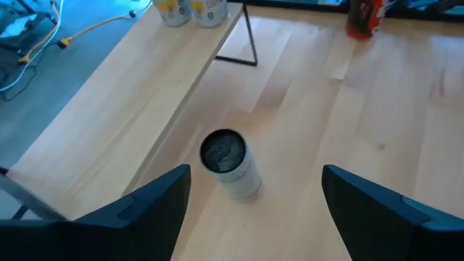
* **fingertips to the white canned beverage located at (175, 17):** 37.2 cm
* **the can located at (226, 156) depth along approach from fingertips:** 13.8 cm
* **sideways offset of the can located at (226, 156) from fingertips:** 1.9 cm left
